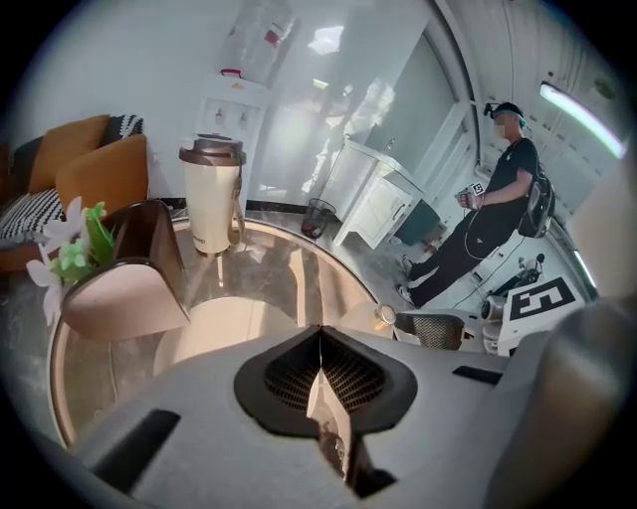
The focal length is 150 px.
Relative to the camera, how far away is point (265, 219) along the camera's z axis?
3.883ft

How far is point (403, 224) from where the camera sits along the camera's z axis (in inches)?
75.01

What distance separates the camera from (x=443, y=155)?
202.9cm

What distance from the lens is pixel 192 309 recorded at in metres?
0.349

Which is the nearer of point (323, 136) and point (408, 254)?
point (323, 136)

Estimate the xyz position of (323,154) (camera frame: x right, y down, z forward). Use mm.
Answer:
(49, -817, 1124)

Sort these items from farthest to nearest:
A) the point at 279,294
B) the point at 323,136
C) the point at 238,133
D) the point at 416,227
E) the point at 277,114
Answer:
1. the point at 416,227
2. the point at 323,136
3. the point at 277,114
4. the point at 238,133
5. the point at 279,294

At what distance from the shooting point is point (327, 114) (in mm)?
883

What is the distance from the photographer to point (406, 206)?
0.847 meters

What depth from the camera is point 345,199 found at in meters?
1.180

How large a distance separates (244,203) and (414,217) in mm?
1976

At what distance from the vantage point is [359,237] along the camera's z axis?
5.316ft

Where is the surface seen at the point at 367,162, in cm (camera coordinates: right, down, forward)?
(36.2, -65.5, 97.0)

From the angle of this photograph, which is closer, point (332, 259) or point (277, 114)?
point (332, 259)

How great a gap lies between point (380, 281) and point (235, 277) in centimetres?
111.5

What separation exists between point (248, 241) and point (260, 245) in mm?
33

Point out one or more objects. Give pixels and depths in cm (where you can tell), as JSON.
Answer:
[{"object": "standing person", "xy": [488, 219]}, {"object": "cream jug", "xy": [211, 198], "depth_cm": 16.3}, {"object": "brown holder", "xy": [133, 267]}]

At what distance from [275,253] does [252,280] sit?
12.2 centimetres
